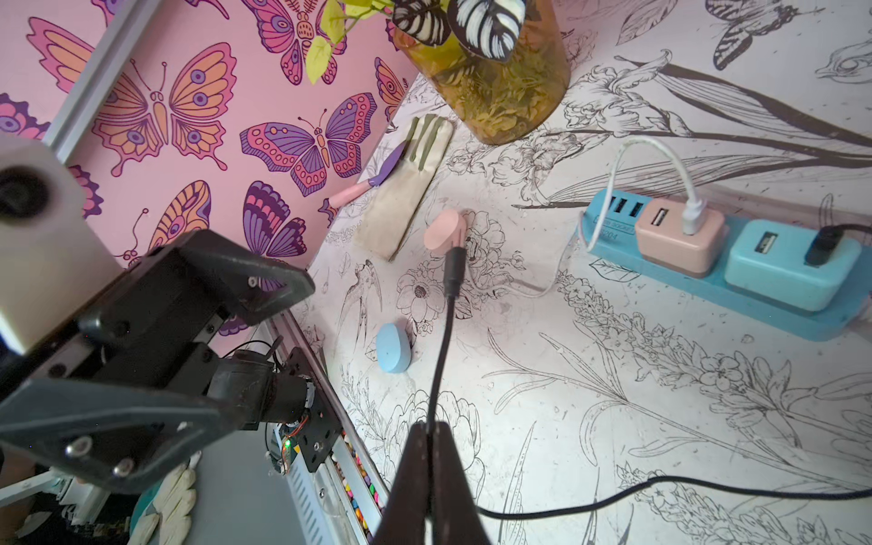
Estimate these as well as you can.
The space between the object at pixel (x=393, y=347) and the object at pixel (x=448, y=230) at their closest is 10 cm.
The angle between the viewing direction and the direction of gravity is 45°.
